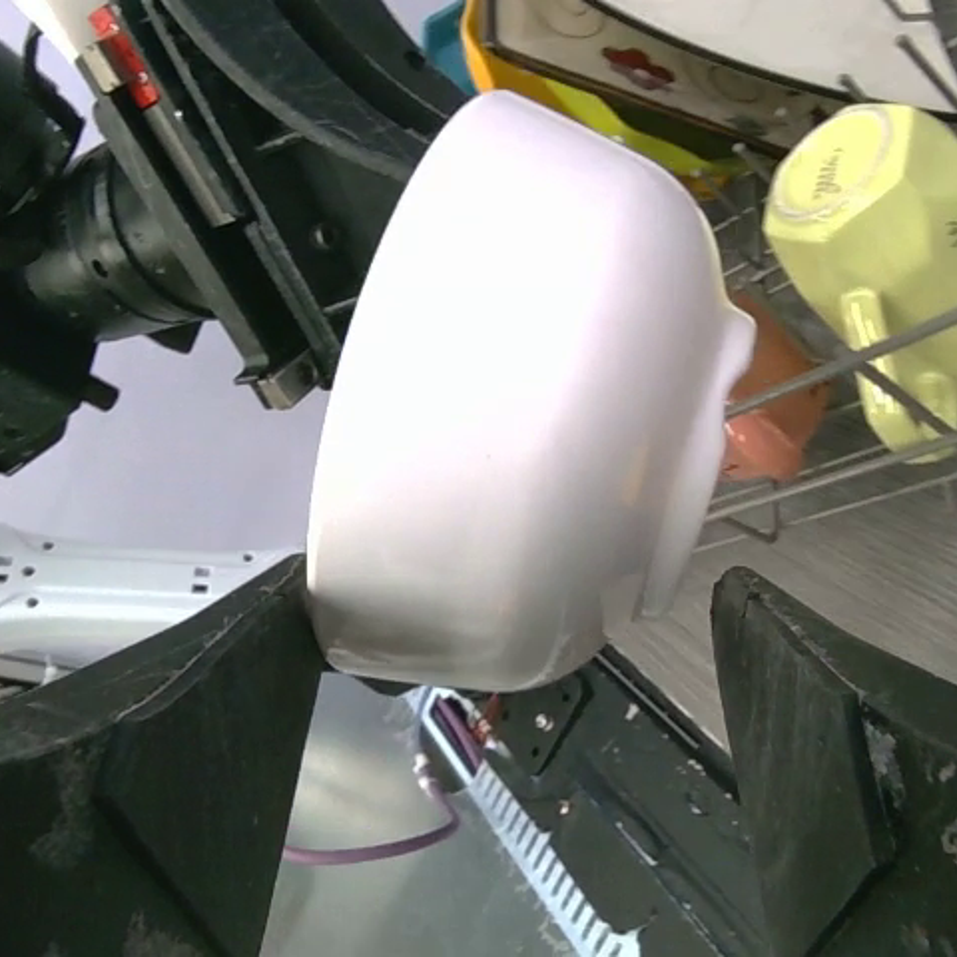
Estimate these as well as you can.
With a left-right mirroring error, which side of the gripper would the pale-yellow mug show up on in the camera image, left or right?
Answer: Left.
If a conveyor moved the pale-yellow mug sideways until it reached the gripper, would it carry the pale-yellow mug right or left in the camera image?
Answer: Left.
